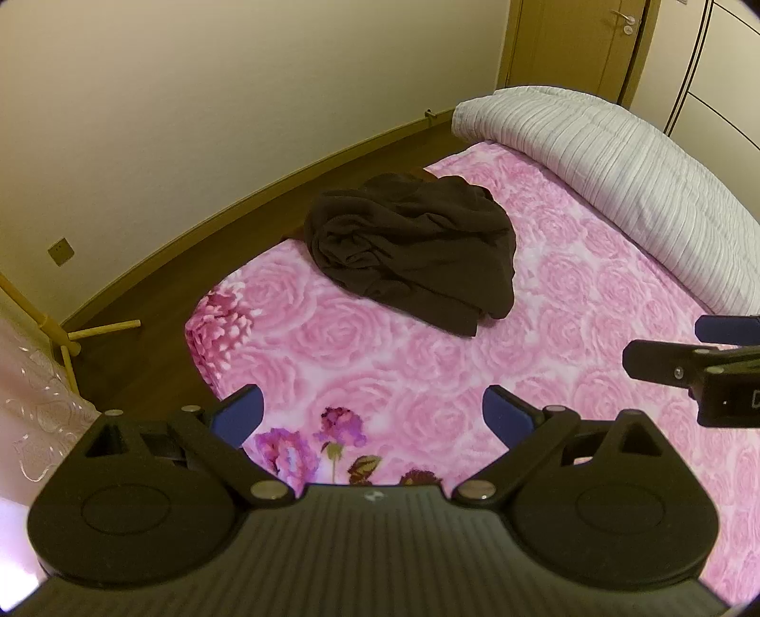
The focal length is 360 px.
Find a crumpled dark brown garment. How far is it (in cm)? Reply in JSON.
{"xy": [418, 247], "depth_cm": 40.2}
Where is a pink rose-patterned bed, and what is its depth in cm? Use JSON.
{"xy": [593, 303], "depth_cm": 42.4}
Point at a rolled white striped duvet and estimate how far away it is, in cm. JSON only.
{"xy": [617, 166], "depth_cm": 43.5}
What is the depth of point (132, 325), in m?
1.03
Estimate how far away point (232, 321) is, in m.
0.40
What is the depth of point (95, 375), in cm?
94.2
